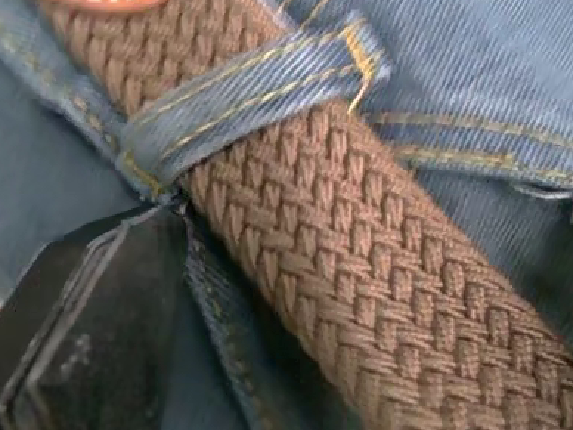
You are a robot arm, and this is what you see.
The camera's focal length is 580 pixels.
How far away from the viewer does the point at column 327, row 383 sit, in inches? 3.6
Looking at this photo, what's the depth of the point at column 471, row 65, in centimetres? 10.1
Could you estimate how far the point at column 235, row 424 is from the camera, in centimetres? 9.6
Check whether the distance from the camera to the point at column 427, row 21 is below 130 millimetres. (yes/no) Yes
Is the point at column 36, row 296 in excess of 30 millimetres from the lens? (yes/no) Yes
